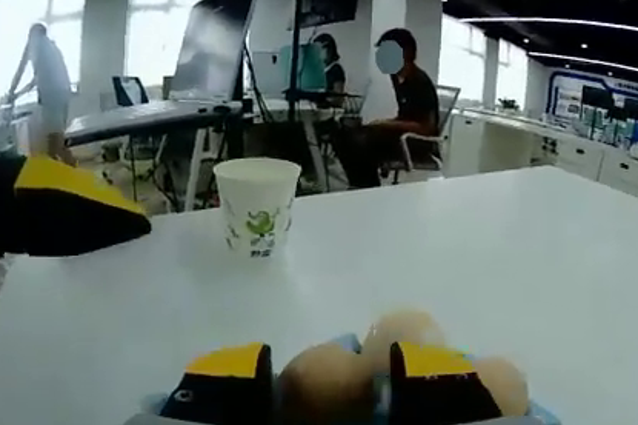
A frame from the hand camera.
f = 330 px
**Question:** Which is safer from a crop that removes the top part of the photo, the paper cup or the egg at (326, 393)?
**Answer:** The egg

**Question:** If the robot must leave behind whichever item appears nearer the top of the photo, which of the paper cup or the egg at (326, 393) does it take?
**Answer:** The egg

